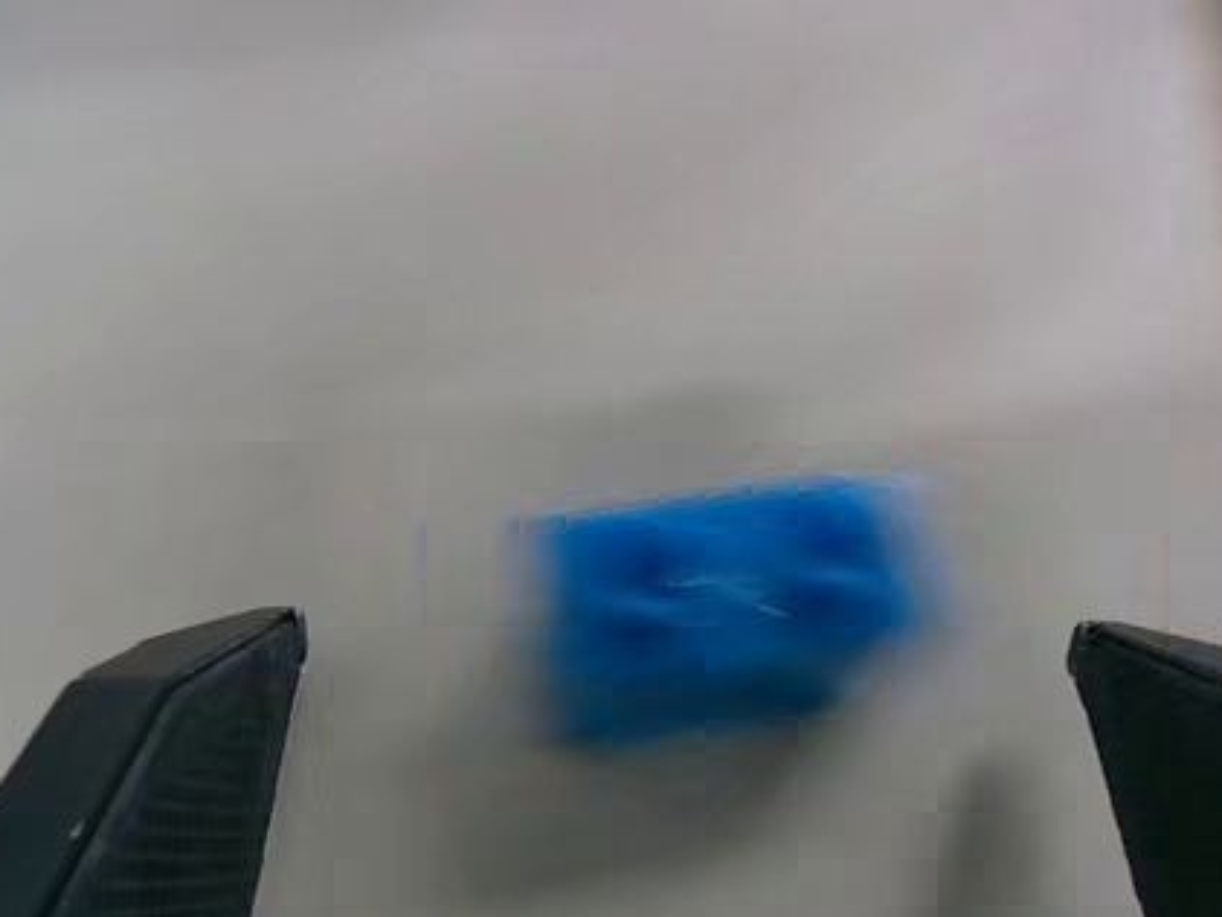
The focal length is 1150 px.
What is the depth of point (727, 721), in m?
0.11
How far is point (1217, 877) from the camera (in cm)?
7.8
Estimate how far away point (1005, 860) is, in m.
0.11
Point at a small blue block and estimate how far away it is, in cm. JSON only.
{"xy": [706, 610], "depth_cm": 9.9}
